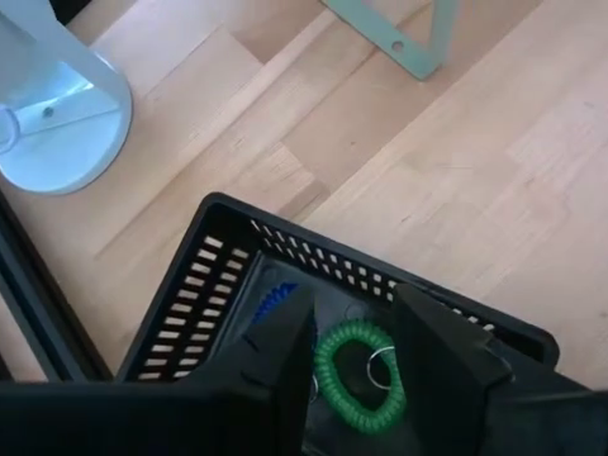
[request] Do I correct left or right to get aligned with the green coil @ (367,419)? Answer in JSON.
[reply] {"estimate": "right"}
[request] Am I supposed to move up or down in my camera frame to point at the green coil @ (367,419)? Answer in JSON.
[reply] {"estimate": "down"}
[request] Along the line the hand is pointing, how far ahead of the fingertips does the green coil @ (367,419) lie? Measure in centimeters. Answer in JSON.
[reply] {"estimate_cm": 5.5}
